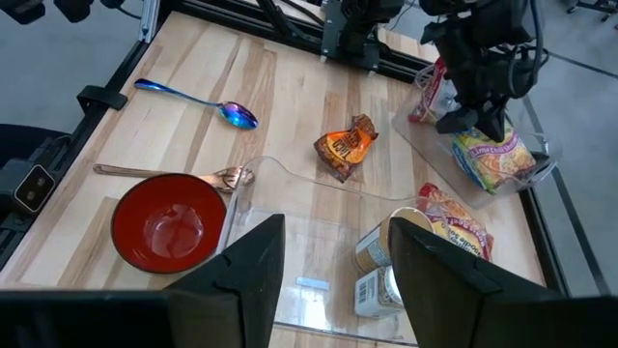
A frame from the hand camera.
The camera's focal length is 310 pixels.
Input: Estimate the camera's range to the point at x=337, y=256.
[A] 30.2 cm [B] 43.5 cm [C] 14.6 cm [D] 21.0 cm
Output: B
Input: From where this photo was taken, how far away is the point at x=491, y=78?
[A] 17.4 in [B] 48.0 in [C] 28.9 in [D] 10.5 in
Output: A
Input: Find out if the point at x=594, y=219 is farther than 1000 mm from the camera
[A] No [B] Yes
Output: B
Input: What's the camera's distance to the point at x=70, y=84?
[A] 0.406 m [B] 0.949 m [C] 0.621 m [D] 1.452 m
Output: D
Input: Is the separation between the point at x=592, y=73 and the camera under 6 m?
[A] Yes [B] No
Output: A
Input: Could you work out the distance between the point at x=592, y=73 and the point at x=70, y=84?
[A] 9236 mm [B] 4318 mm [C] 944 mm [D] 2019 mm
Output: B
